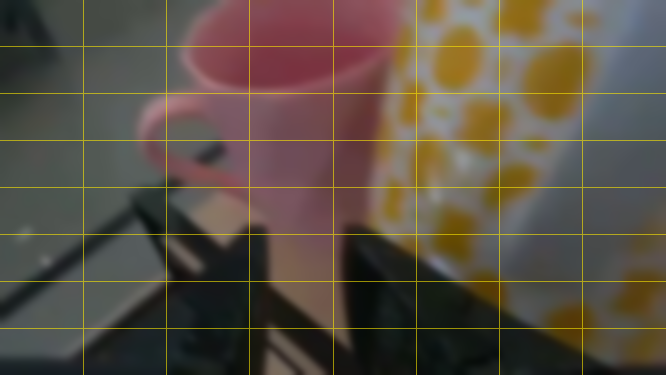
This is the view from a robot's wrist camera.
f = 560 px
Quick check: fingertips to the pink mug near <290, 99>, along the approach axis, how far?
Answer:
About 86 mm
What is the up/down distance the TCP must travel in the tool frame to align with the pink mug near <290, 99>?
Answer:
Up: 9 mm
